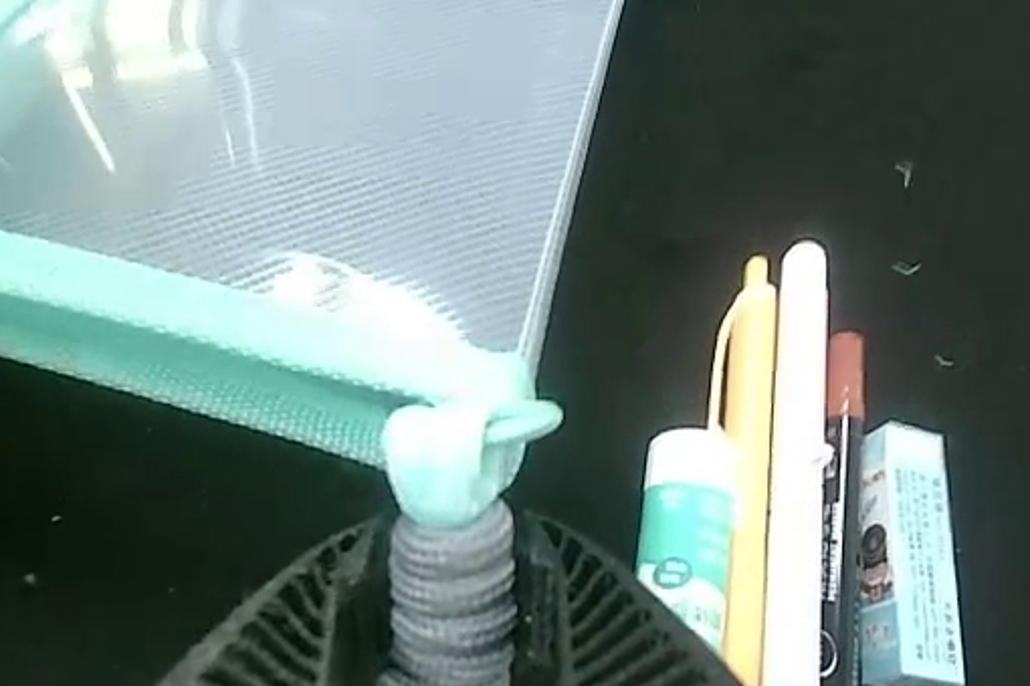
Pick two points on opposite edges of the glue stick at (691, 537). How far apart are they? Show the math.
Physical span: about 1.9 cm
Edge pixels: (638, 533), (729, 541)
Span in the image = sqrt((729 - 638)^2 + (541 - 533)^2) = 91 px
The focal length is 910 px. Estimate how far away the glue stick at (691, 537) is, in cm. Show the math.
Depth = focal length * physical span / span in the image = 910 * 1.9 / 91 = 19.0 cm
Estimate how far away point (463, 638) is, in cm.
11.6
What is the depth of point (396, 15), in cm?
25.5
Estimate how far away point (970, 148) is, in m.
0.29
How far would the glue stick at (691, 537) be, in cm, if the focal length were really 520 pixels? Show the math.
Depth = focal length * physical span / span in the image = 520 * 1.9 / 91 = 10.9 cm
